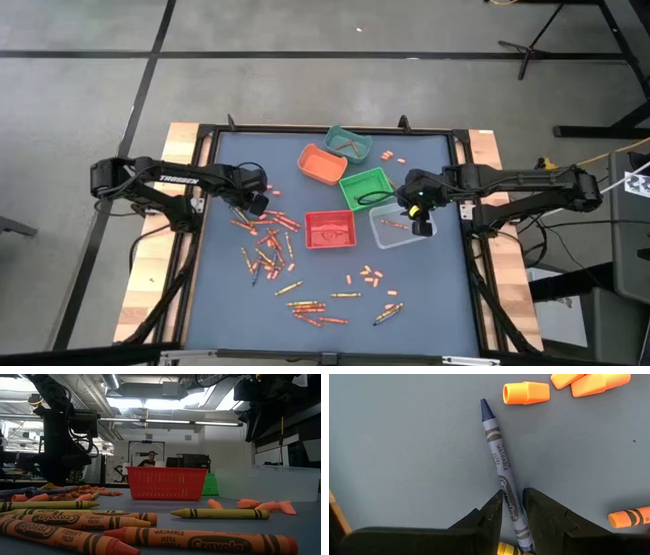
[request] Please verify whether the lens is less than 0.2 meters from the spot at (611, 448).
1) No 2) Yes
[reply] 2) Yes
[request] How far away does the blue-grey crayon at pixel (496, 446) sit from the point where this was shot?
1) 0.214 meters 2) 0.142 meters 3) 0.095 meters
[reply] 3) 0.095 meters
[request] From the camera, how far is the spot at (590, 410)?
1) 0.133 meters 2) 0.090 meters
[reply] 2) 0.090 meters
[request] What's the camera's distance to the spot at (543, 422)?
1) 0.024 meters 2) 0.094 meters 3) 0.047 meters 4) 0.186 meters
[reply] 2) 0.094 meters
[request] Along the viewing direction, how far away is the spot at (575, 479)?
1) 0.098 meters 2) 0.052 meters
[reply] 1) 0.098 meters
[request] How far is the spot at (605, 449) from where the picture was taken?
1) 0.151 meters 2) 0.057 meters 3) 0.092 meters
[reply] 3) 0.092 meters
